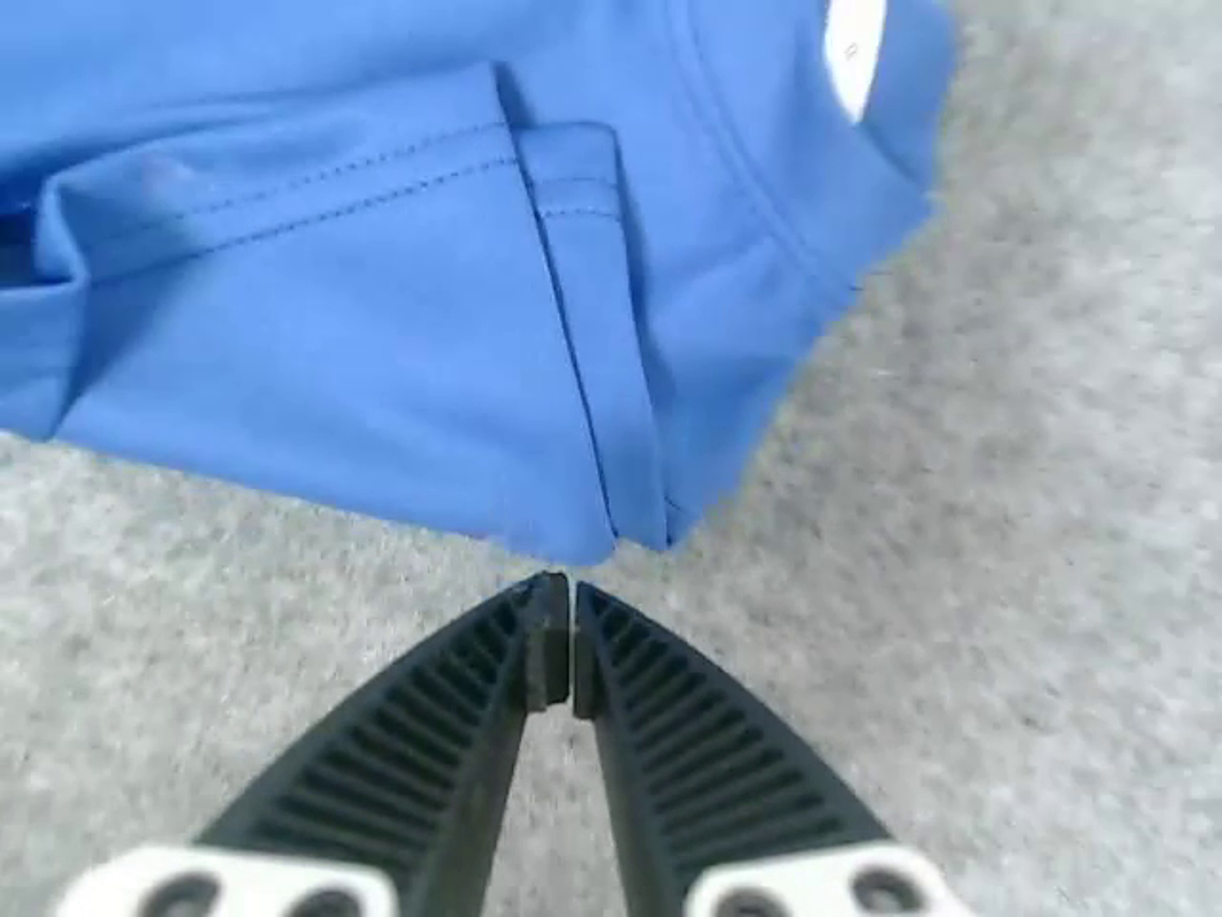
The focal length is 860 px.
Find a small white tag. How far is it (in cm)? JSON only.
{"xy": [854, 46], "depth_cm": 15.0}
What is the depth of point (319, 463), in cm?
15.3
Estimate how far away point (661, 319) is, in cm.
15.9
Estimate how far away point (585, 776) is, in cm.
19.3
